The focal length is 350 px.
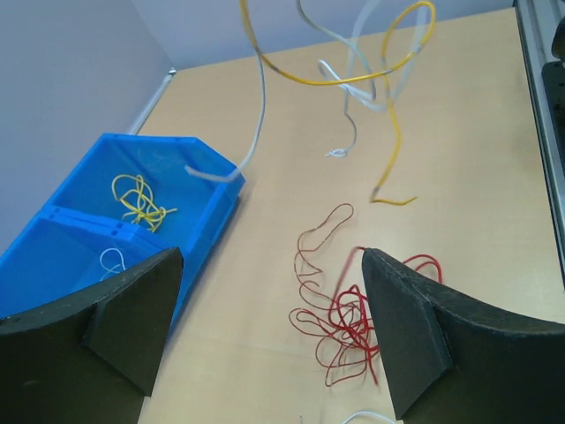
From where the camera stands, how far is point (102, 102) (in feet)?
2.307

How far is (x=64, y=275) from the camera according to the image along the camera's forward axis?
1.684ft

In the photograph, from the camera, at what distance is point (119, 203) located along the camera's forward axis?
0.578 meters

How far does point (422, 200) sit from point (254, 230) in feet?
0.729

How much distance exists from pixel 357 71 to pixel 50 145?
56.1cm

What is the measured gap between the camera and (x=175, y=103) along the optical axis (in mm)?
758

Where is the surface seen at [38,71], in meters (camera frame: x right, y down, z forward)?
(-0.424, -0.249, 0.587)

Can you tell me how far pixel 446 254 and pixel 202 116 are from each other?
526mm

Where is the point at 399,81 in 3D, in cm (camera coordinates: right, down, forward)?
(18.3, -21.6, 54.8)

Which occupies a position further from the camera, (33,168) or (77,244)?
(33,168)

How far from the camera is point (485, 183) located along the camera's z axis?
15.99 inches

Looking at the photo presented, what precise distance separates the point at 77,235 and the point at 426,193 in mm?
473

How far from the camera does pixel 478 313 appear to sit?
0.079 meters

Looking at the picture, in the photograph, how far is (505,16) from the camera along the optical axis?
22.09 inches

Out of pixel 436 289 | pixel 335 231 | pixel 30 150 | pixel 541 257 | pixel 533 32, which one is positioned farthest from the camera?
pixel 30 150

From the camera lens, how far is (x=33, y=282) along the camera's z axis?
0.479 m

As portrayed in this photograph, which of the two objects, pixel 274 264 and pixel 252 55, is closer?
pixel 274 264

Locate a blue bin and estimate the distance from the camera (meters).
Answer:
(207,221), 0.448 meters
